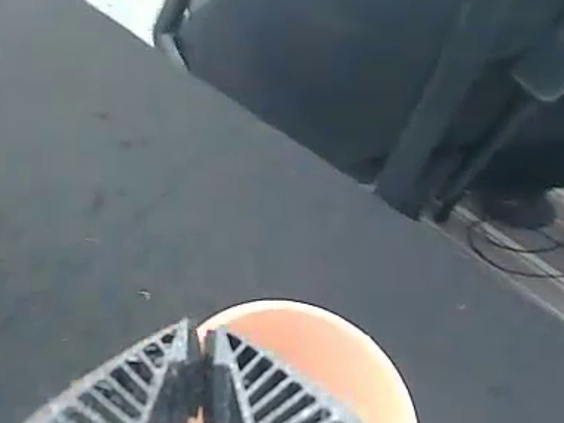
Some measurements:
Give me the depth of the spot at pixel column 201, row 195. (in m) 0.459
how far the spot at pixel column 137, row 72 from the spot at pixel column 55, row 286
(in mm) 197
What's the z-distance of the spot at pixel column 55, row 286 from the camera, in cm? 40.1
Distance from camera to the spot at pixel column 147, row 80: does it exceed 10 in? Yes
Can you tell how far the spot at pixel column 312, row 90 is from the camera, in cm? 69.9
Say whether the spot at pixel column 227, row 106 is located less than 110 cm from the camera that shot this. Yes
